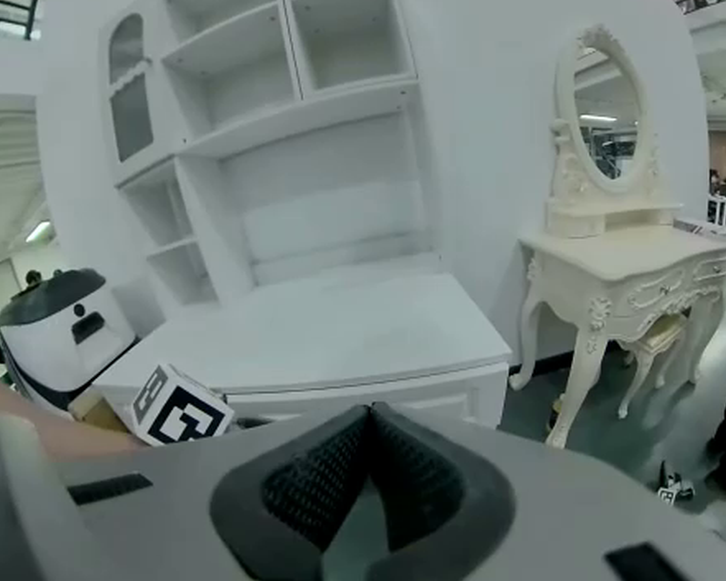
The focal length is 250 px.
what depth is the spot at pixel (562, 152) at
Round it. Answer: 72 centimetres.
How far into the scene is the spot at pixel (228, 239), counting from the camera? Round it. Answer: 82 centimetres.
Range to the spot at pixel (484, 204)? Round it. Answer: 84 centimetres.
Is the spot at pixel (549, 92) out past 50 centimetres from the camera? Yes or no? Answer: Yes.
